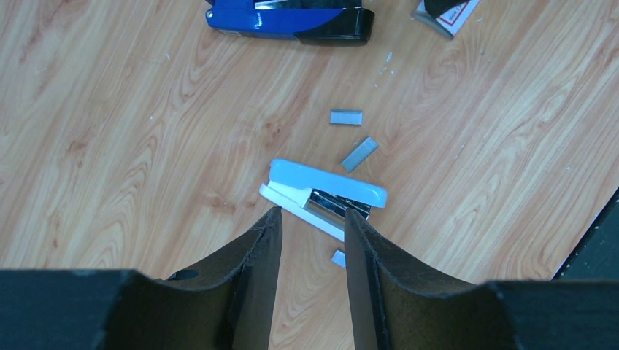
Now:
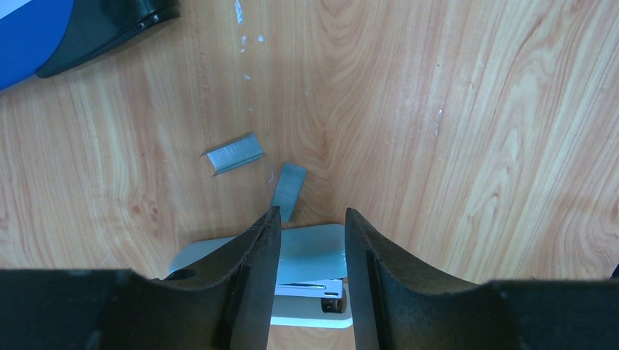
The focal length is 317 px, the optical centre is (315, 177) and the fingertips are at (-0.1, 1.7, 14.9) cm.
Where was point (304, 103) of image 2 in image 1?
[396, 110]
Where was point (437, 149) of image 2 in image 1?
[453, 166]
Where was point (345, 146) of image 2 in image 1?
[405, 142]
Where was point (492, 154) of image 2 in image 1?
[481, 183]
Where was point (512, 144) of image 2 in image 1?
[494, 182]
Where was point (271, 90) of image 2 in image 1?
[383, 96]
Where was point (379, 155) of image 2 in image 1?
[421, 156]
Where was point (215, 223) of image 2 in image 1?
[307, 154]
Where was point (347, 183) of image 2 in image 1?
[396, 164]
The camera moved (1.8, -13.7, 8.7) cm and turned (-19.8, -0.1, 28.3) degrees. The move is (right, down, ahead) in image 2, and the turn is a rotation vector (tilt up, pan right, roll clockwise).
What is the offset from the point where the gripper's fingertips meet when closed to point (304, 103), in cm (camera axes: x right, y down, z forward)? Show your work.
In image 1: (396, 110)
Lens distortion: small
With the camera's turn undone = (396, 110) rotated by (19.8, 0.1, -28.3) degrees = (332, -53)
Disparity in y = -53 - 103 = -156 px
Pixels from centre = -53 - 177 = -230 px
Depth = (focal length · move down - pixels from centre · move ahead) / disparity = (317 · (-13.7) - (-230) · 8.7) / (-156) = (-4342.9 - (-2001)) / (-156) = -2341.9 / (-156) = 15.0 cm
Right of the camera = (x - centre x) · depth / focal length = (304 - 315) · 15.0 / 317 = -0.5 cm
Down from the camera = (y - centre y) · depth / focal length = (103 - 177) · 15.0 / 317 = -3.5 cm
Offset = (right, down, depth) - fingertips = (-0.5, -3.5, 15.0) - (-0.1, 1.7, 14.9) = (-0.4, -5.2, 0.1) cm
Between the fingers? no
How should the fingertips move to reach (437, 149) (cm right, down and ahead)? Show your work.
In image 1: (453, 166)
Lens distortion: small
With the camera's turn undone = (453, 166) rotated by (19.8, 0.1, -28.3) degrees = (417, -20)
Disparity in y = -20 - 149 = -169 px
Pixels from centre = -20 - 177 = -197 px
Depth = (focal length · move down - pixels from centre · move ahead) / disparity = (317 · (-13.7) - (-197) · 8.7) / (-169) = (-4342.9 - (-1713.9)) / (-169) = -2629 / (-169) = 15.6 cm
Right of the camera = (x - centre x) · depth / focal length = (437 - 315) · 15.6 / 317 = 6.0 cm
Down from the camera = (y - centre y) · depth / focal length = (149 - 177) · 15.6 / 317 = -1.4 cm
Offset = (right, down, depth) - fingertips = (6.0, -1.4, 15.6) - (-0.1, 1.7, 14.9) = (6.1, -3.1, 0.7) cm
Between the fingers? no
